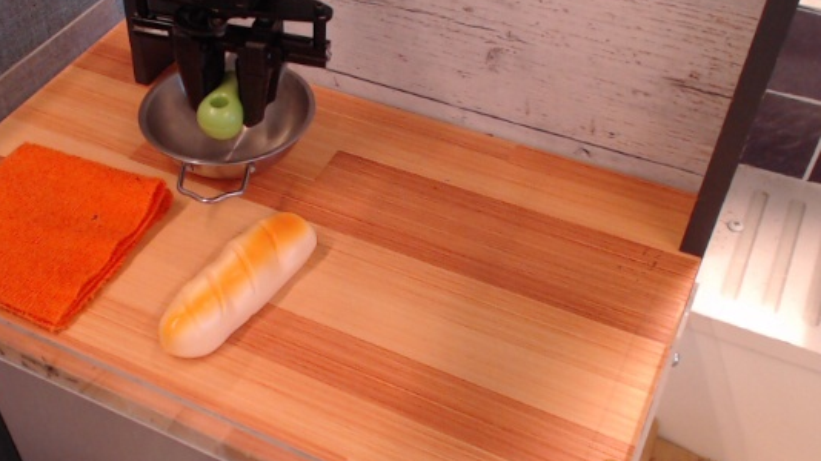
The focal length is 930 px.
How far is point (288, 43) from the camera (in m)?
0.449
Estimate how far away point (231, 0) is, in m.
0.431
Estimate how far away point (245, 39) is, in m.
0.451
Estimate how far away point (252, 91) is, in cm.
46.1
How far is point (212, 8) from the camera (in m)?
0.436
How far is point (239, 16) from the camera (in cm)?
43.5
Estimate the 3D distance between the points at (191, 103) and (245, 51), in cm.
5.0
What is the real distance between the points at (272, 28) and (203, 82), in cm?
4.9
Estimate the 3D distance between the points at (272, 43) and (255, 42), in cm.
0.9
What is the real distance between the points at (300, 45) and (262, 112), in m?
0.042
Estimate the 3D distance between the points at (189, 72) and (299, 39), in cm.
5.7
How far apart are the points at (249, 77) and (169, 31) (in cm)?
4.7
